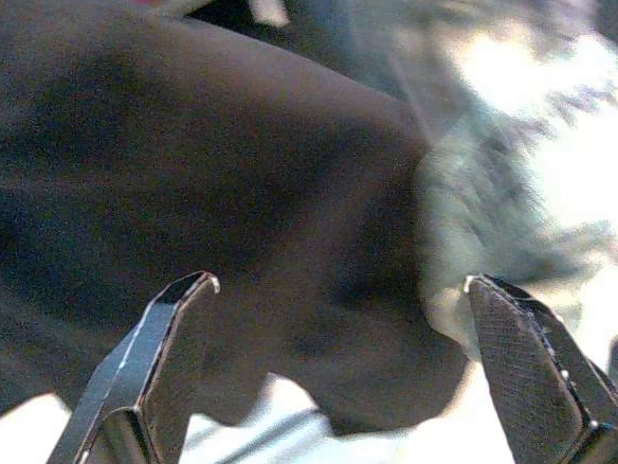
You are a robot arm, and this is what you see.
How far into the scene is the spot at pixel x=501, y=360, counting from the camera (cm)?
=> About 8.6 cm from the camera.
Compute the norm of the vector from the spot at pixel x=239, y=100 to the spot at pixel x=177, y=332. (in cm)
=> Just about 5.8 cm.
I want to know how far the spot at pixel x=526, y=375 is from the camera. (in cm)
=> Looks like 7.5 cm.
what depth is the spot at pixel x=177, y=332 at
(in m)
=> 0.076 m, roughly.
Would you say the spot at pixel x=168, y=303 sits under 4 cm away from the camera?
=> Nope
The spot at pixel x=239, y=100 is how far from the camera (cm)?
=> Approximately 10.5 cm.
